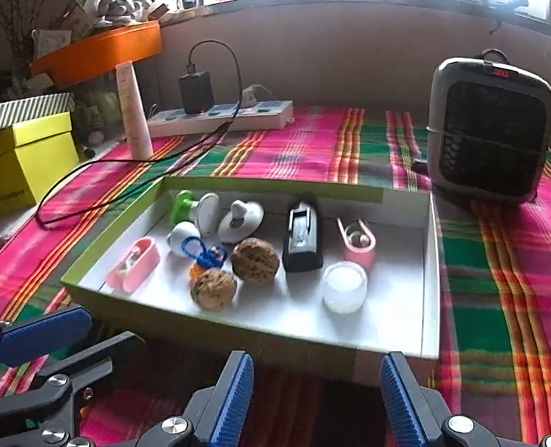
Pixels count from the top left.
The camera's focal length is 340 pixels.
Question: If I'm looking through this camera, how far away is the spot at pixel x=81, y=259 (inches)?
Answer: Estimated at 8.8 in.

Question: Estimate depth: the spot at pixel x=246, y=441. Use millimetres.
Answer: It's roughly 140 mm from the lens.

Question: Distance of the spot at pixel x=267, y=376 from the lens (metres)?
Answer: Approximately 0.169 m.

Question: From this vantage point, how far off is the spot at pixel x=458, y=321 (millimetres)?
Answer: Roughly 181 mm from the viewpoint.

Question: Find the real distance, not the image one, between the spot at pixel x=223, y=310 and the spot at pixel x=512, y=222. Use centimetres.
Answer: My estimate is 26.0 cm.

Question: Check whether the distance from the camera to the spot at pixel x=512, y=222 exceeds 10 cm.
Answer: Yes.

